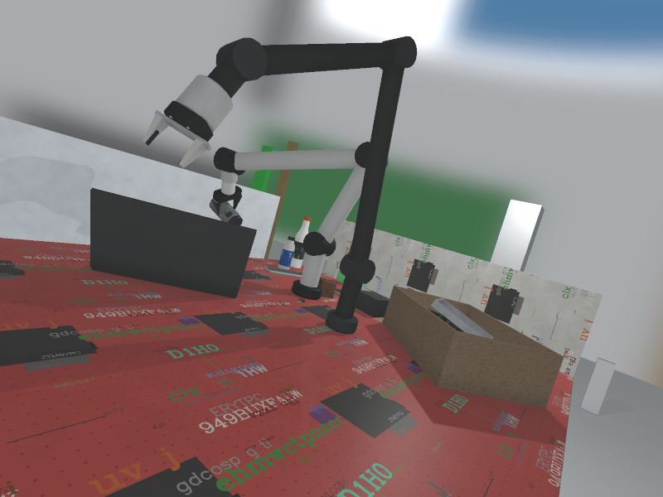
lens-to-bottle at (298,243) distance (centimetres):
160.9
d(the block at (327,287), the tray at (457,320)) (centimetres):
46.8
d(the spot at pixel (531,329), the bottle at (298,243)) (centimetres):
101.0
